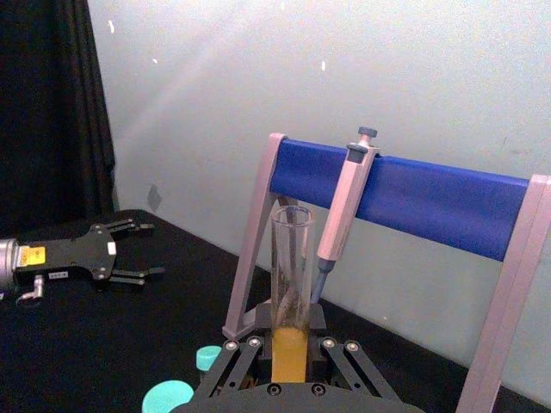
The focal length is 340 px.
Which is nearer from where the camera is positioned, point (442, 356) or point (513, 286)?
point (513, 286)

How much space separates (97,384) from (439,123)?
49.2 centimetres

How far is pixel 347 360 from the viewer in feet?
0.419

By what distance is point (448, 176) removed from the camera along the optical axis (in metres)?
0.298

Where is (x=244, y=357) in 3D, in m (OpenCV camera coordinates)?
(-0.011, 0.056, 0.126)

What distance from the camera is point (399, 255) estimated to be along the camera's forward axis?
18.28 inches

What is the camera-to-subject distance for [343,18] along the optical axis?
1.452ft

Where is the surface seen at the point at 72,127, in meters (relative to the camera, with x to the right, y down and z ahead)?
(-0.549, -0.217, 0.921)

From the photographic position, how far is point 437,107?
0.393 m

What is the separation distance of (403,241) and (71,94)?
0.907 m

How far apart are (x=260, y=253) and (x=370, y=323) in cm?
24.0

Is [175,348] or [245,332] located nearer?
[175,348]

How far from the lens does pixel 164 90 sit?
744 mm

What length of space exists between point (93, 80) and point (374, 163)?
871 millimetres

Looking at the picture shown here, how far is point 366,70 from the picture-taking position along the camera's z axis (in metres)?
0.439

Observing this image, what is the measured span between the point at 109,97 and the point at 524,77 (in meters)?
0.928

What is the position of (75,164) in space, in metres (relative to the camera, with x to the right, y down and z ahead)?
(-0.560, -0.119, 0.951)

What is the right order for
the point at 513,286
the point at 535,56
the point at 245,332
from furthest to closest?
the point at 245,332
the point at 535,56
the point at 513,286

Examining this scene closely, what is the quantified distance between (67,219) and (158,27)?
0.622m

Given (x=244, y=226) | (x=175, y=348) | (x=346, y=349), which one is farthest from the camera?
(x=244, y=226)

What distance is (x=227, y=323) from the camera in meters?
0.462

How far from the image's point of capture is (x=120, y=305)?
0.516 metres

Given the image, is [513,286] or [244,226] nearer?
[513,286]
